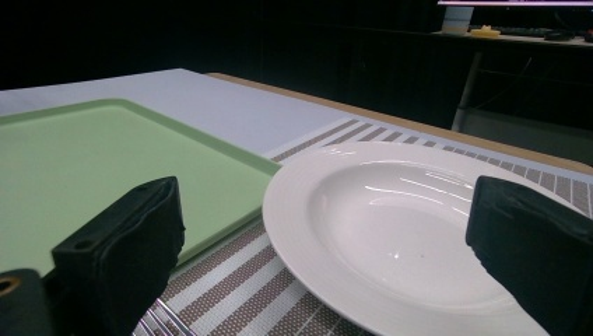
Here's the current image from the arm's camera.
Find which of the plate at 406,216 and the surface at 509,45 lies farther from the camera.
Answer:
The surface at 509,45.
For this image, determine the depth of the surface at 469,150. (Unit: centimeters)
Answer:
37.8cm.
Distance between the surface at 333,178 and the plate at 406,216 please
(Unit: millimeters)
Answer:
64mm.
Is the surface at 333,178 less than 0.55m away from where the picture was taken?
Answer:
Yes.
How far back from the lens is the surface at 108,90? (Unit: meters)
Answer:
0.550m.
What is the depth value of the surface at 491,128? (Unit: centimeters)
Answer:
151.6cm.
